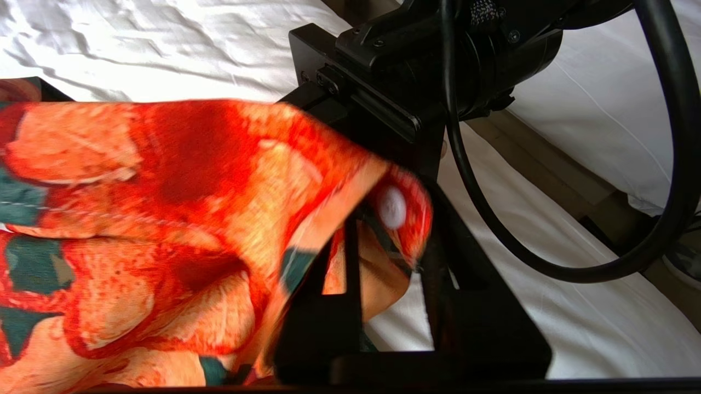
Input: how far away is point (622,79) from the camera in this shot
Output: 69.2 cm
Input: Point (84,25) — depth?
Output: 45.3 cm
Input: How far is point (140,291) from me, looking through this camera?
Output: 11.2 cm
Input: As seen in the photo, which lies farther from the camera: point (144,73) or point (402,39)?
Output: point (144,73)
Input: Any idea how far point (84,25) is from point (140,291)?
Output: 50.8 cm
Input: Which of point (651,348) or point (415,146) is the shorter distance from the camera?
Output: point (415,146)
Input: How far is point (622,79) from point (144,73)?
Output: 83.8 cm
